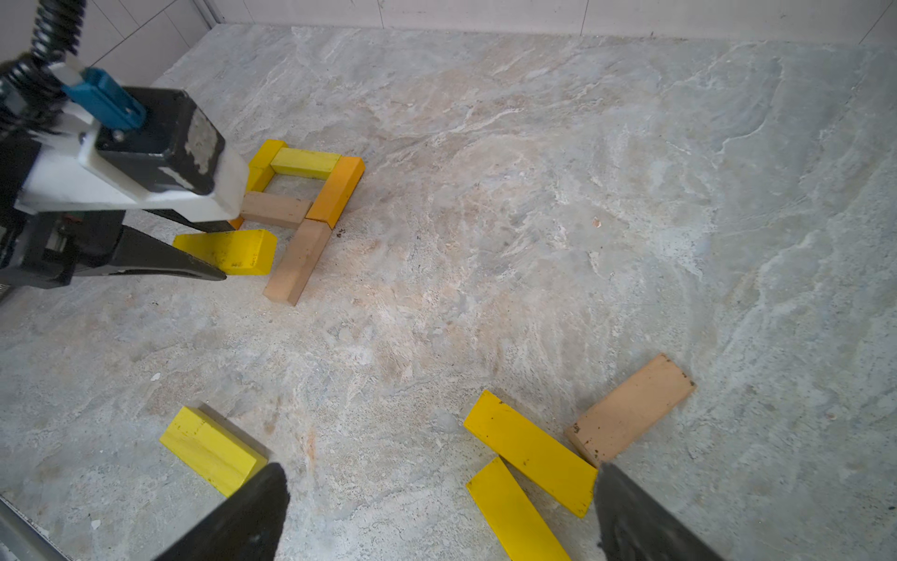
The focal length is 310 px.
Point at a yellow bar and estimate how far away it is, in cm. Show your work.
Location: (521, 530)
Edges: (496, 534), (534, 507)
Apparent size = √((534 − 496)² + (534 − 507)²) = 47 px
Real size ≈ 2.9 cm
Depth = focal length × real size ÷ apparent size = 310 × 2.9 ÷ 47 = 19.1 cm
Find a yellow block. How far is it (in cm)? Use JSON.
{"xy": [518, 441], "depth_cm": 22.1}
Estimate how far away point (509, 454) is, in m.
0.219
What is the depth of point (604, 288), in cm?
27.4
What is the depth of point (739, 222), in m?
0.281
